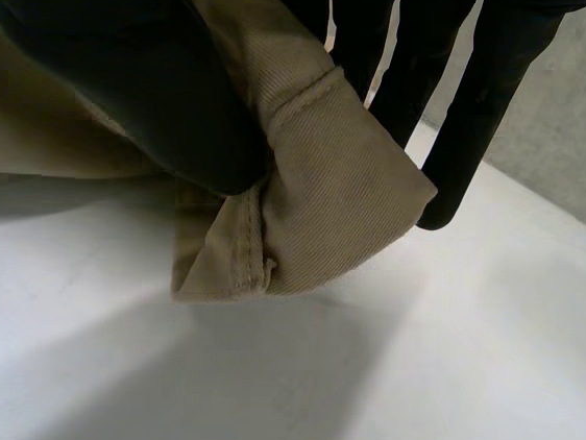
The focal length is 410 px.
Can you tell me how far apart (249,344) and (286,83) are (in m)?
0.104

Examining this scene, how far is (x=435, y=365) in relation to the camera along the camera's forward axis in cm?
18.9

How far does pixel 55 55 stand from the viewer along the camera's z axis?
0.063 metres

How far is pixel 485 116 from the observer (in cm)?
12.5

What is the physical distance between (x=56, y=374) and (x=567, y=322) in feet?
1.006

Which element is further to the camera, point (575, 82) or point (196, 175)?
point (575, 82)

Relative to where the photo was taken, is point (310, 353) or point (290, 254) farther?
point (310, 353)

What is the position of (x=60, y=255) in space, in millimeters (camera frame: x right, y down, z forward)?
(-85, 13, 153)

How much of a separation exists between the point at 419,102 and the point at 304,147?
0.074m

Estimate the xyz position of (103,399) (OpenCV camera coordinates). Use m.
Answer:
(-0.054, 0.052, 0.120)

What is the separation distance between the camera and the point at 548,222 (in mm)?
477

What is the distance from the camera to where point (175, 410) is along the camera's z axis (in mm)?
126

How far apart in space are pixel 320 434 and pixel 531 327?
18.1cm

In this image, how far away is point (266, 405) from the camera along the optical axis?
0.459 feet

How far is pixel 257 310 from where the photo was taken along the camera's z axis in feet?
0.568

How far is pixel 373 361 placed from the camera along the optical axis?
0.176 metres

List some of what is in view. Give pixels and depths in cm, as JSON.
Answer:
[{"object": "cloth", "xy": [330, 169], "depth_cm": 9.2}]
